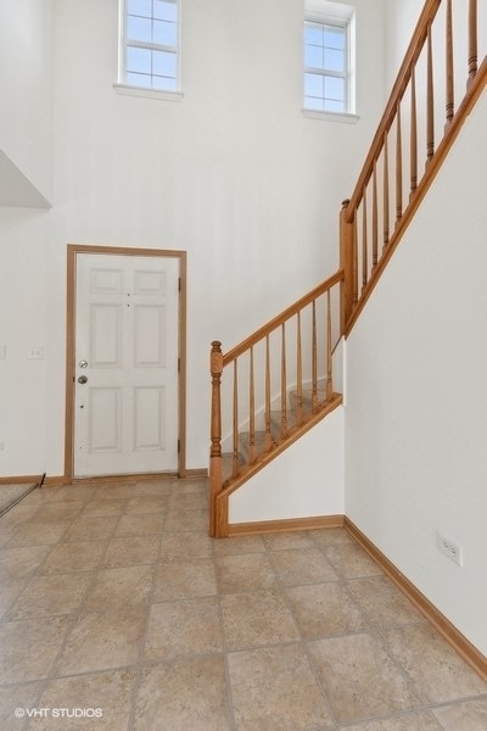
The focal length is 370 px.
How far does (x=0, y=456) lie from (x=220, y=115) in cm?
376

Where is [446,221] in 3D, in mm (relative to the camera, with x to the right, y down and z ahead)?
(867, -617, 1571)

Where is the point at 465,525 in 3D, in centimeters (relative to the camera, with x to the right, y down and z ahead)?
(88, 63, 145)

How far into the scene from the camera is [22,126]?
2660mm

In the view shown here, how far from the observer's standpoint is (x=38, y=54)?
9.69ft

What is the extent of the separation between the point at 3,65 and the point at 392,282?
112 inches

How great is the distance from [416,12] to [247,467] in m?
4.43

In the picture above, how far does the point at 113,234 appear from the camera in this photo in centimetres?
338

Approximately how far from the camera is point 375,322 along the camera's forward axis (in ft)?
7.05

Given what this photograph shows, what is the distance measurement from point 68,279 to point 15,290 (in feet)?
1.50

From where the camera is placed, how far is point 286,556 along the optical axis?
2160 millimetres

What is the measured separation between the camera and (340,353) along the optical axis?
8.45 ft

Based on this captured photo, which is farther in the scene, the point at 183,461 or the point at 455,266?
the point at 183,461

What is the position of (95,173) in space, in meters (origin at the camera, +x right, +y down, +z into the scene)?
(-1.35, -1.75, 3.34)

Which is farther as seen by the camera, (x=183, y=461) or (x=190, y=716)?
(x=183, y=461)

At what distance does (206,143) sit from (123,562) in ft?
11.7

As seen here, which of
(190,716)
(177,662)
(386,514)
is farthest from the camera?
(386,514)

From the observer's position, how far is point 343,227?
2521mm

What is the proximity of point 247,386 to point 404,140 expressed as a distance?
2642 mm

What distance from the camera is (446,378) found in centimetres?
156

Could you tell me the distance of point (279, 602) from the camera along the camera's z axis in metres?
1.76

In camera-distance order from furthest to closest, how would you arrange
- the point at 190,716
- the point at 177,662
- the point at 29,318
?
1. the point at 29,318
2. the point at 177,662
3. the point at 190,716

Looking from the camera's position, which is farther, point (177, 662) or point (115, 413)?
point (115, 413)
